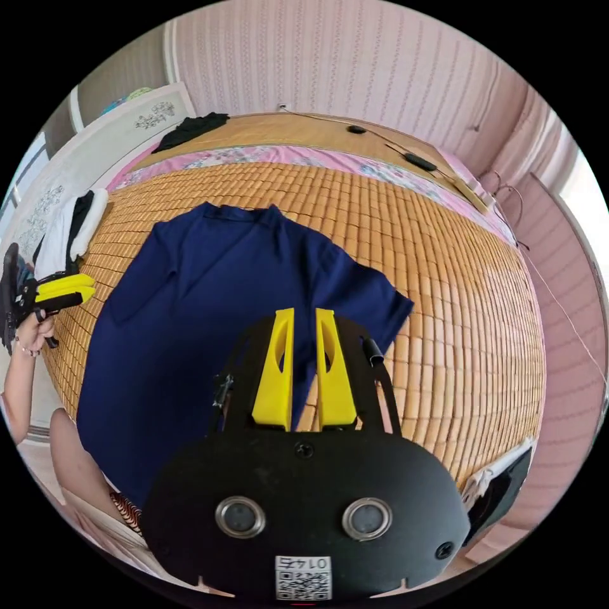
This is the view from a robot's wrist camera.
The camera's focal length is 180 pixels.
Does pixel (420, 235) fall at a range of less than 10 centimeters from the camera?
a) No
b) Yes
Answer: a)
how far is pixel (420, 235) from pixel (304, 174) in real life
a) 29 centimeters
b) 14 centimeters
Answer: a)
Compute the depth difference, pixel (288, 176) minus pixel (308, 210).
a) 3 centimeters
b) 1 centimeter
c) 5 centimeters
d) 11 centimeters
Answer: c)
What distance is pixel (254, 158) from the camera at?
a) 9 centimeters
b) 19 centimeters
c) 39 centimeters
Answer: c)
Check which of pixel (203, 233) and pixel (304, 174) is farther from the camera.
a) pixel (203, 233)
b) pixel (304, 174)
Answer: b)
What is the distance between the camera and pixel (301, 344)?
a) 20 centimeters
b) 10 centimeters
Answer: a)
